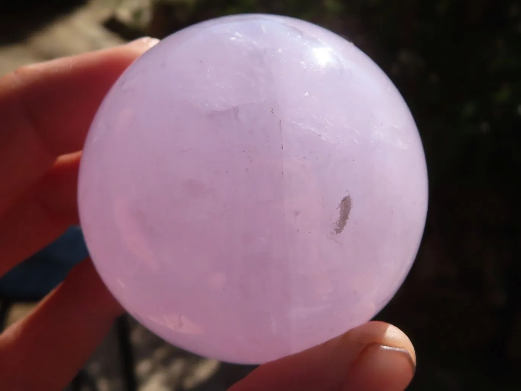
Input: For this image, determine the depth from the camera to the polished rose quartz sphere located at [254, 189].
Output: 12 cm
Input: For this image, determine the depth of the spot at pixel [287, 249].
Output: 12 cm
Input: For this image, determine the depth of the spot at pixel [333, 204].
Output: 12 cm
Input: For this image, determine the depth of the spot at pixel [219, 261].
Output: 12 cm
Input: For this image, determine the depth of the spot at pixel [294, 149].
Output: 12 cm
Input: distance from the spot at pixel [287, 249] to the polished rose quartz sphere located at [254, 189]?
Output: 1 cm
